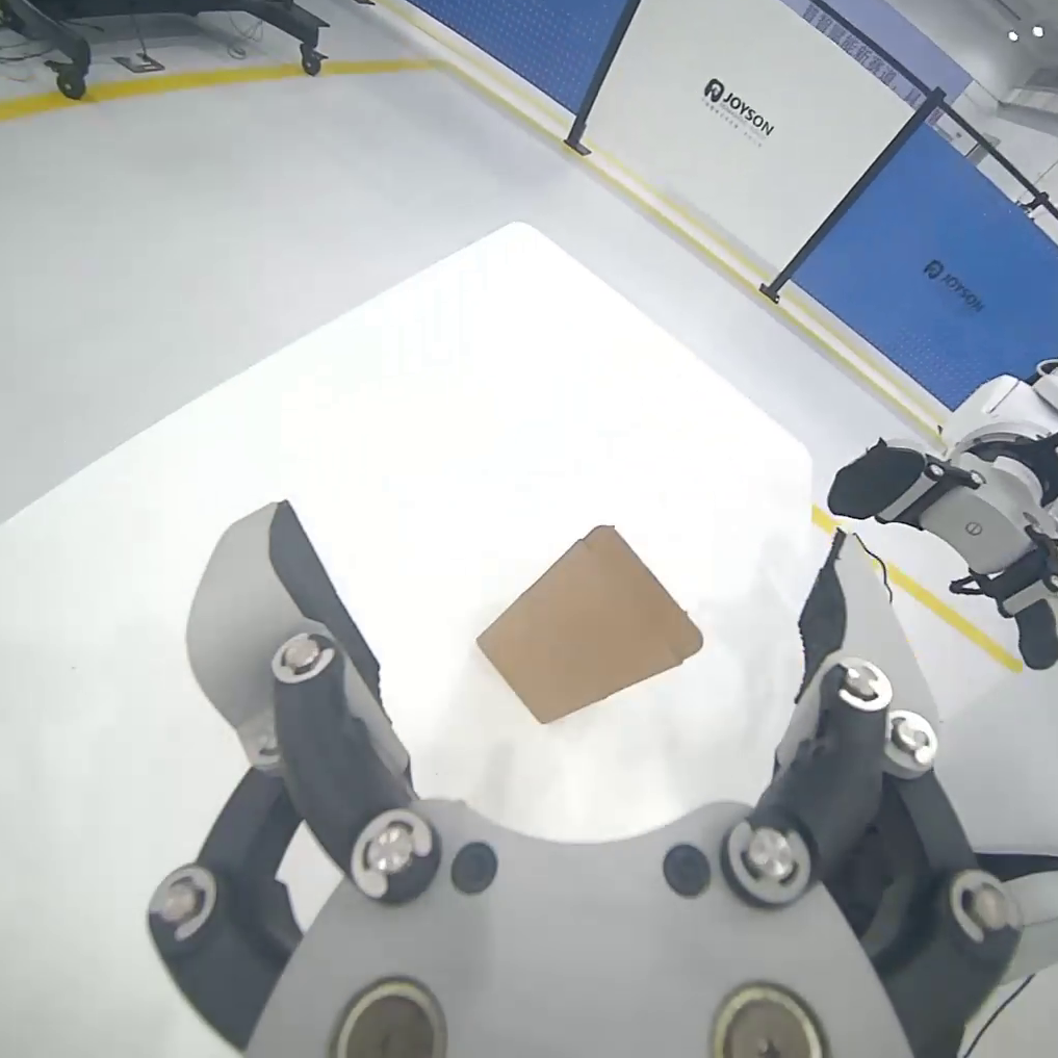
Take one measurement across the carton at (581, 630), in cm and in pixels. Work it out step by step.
Physical size ≈ 7.9 cm
Endpoints: (538, 579), (628, 686)
Size in pixels = √((628 - 538)² + (686 - 579)²) = 140 px
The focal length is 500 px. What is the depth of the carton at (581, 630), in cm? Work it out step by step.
Depth = focal length · physical size / size in pixels = 500 · 7.9 / 140 = 28.2 cm
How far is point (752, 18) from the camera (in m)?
2.140
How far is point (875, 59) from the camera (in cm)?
229.4
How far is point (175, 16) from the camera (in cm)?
169.5
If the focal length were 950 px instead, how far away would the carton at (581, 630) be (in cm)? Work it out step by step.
Depth = focal length · physical size / size in pixels = 950 · 7.9 / 140 = 53.6 cm
